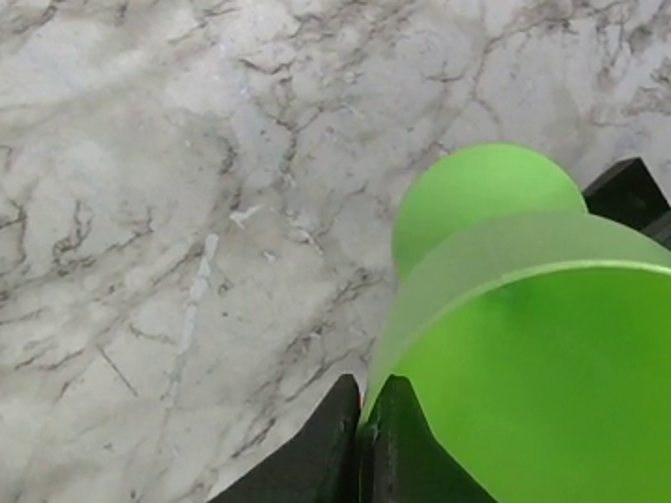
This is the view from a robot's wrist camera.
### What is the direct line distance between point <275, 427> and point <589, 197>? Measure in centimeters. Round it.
Around 20 centimeters

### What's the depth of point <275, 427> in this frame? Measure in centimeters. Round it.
Around 40 centimeters

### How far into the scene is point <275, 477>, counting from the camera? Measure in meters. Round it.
Around 0.09 meters

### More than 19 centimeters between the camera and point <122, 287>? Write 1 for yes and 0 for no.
1

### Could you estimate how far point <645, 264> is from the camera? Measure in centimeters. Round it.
Around 10 centimeters

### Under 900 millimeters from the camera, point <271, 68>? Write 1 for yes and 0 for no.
1

